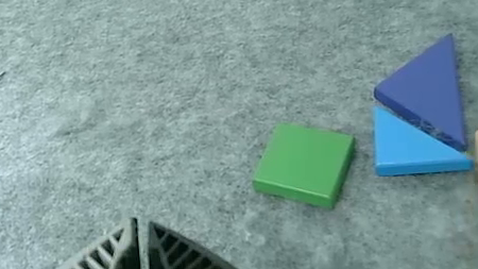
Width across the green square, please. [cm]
3 centimeters
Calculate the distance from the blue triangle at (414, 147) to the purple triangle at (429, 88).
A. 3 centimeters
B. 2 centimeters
A.
